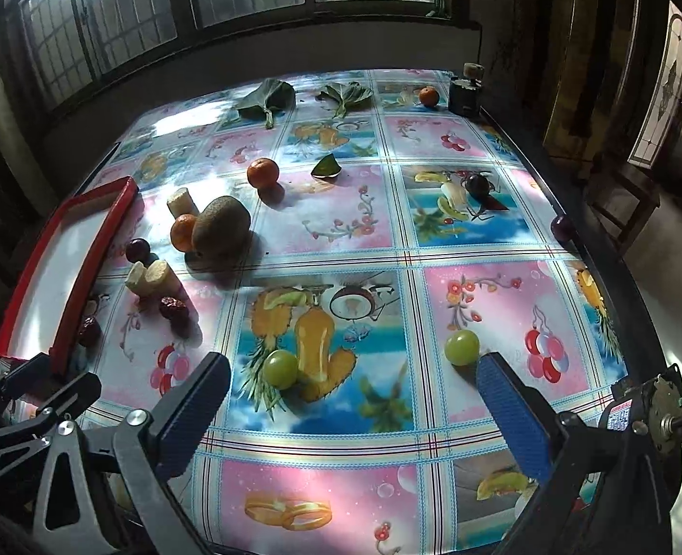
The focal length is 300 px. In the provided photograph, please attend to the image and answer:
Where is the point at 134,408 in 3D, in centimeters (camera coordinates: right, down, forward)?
(-16.2, 10.2, 17.3)

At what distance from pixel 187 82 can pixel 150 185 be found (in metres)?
1.098

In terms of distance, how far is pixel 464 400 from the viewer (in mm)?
165

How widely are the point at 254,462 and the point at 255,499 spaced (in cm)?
2.5

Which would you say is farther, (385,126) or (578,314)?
(385,126)

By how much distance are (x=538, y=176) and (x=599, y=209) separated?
141.2 centimetres

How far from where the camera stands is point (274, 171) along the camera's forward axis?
0.294m

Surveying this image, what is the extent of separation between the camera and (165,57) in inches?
35.20

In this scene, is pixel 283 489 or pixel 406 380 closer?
pixel 283 489

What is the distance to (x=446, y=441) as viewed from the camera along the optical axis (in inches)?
5.94

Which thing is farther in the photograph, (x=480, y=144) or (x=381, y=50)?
(x=381, y=50)

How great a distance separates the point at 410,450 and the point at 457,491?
4.1 centimetres

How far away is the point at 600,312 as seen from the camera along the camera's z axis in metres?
0.183

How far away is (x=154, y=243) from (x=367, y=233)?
0.754ft

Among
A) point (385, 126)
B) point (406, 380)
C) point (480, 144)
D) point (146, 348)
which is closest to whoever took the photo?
point (406, 380)

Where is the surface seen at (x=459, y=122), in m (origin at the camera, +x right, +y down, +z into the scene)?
(0.180, -0.239, 0.385)

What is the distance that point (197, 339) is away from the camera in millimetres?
208

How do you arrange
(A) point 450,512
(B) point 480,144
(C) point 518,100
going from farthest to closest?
(C) point 518,100 > (B) point 480,144 > (A) point 450,512

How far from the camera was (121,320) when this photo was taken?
0.223 m

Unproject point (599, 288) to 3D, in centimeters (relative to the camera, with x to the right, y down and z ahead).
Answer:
(23.6, 1.1, 19.4)

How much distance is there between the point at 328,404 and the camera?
0.173 meters

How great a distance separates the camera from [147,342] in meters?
0.209

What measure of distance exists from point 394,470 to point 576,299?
200mm
